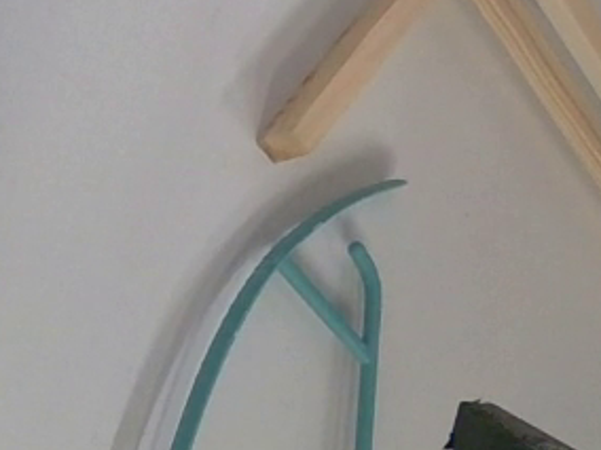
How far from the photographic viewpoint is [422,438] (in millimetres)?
390

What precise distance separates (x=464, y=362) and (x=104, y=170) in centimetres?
18.8

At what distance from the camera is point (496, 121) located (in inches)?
17.05

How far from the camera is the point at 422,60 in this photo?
407 mm

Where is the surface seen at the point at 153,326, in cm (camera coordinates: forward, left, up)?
(31.6, 5.2, -3.6)

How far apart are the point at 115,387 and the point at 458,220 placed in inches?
7.08

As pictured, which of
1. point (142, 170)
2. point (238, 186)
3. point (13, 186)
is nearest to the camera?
point (13, 186)

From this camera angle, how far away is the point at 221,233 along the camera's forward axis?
1.105ft

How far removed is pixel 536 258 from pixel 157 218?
0.202 metres

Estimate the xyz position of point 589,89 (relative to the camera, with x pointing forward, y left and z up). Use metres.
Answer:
(0.450, -0.133, 0.062)

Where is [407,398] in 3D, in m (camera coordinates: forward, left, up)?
(0.386, -0.044, -0.074)

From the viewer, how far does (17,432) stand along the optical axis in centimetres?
28.2

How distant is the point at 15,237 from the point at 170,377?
0.244 feet

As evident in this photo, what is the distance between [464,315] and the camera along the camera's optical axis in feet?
1.348

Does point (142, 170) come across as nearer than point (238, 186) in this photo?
Yes

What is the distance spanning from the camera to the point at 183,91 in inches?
13.07

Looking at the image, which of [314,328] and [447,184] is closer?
[314,328]

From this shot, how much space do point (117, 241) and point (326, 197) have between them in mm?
95

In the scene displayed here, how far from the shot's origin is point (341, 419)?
14.33 inches

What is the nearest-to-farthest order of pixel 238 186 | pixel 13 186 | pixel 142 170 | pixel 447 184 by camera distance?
pixel 13 186 → pixel 142 170 → pixel 238 186 → pixel 447 184

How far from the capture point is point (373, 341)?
37.1 centimetres

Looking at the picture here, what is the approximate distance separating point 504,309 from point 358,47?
0.143 m

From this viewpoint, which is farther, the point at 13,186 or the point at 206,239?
the point at 206,239
